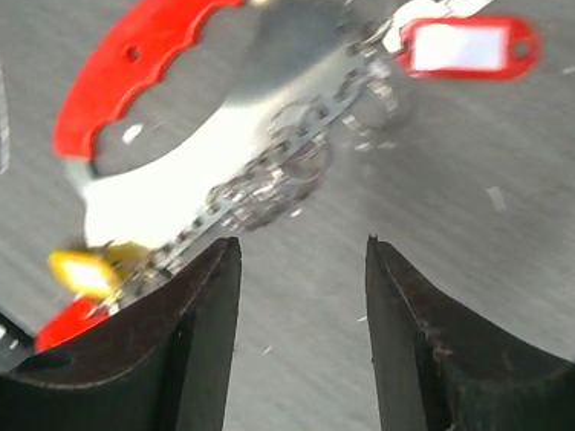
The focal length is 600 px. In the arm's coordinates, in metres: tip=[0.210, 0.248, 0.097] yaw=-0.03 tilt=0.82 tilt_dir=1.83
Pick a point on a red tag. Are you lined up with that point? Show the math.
Red tag: at (476, 48)
Going straight down, the gripper lands at: (368, 207)
Error right in the picture: about 0.038 m
Error up in the picture: about 0.058 m
Picture right, in the arm's axes = (cos(yaw), sin(yaw)) = (cos(-0.03), sin(-0.03)) = (1.000, -0.030)
Picture up, in the arm's axes = (-sin(yaw), cos(yaw)) = (0.030, 1.000)
Move = error right * picture right + error up * picture up = 0.038 * (1.000, -0.030) + 0.058 * (0.030, 1.000) = (0.040, 0.057) m
New position = tip + move = (0.210, 0.248) + (0.040, 0.057) = (0.250, 0.305) m
Length of the move = sqrt(0.040^2 + 0.057^2) = 0.070 m
Lined up (within 0.02 m)? 0.070 >= 0.02, so no
